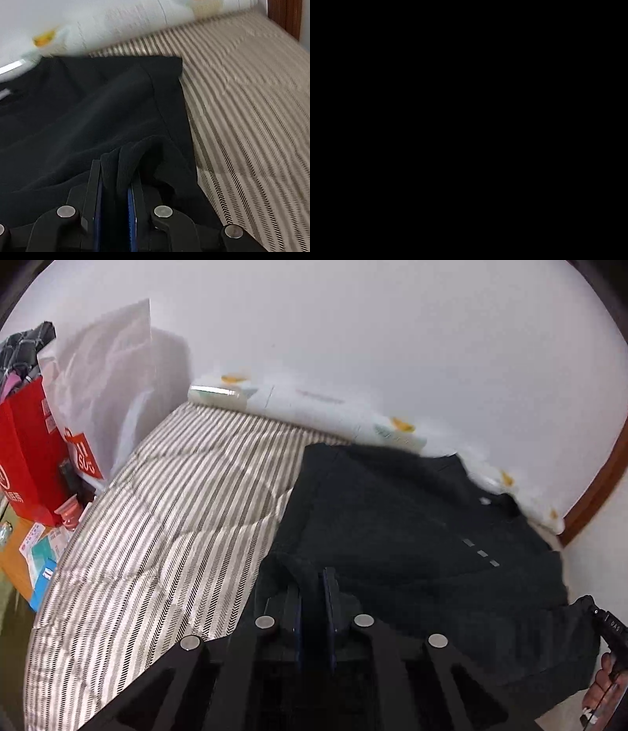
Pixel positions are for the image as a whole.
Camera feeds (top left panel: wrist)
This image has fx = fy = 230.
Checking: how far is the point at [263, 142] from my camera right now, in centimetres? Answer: 19.9
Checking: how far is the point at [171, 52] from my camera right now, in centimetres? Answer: 31.2
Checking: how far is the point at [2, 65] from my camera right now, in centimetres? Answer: 33.0
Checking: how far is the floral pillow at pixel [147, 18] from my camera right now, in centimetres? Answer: 32.5
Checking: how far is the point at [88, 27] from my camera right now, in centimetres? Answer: 33.5
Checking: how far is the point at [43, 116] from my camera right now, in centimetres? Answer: 24.6
